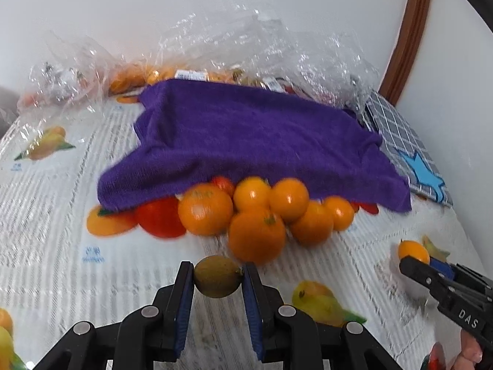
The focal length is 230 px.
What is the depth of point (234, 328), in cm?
13.2
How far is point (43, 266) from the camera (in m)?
0.129
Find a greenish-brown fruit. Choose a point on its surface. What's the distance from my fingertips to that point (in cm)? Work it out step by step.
Where the fingertips would meet: pixel (216, 269), depth: about 13.1 cm
Greenish-brown fruit: pixel (217, 276), depth: about 10.8 cm
Ahead = object depth - fingertip depth = 10.8 - 13.1 = -2.3 cm
Right of the fingertips: about 0.1 cm
Down from the fingertips: about -0.2 cm
Straight-line distance = sqrt(ahead^2 + right^2 + down^2) = sqrt((-2.3)^2 + 0.1^2 + (-0.2)^2) = 2.3 cm
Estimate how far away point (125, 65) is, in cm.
31.2
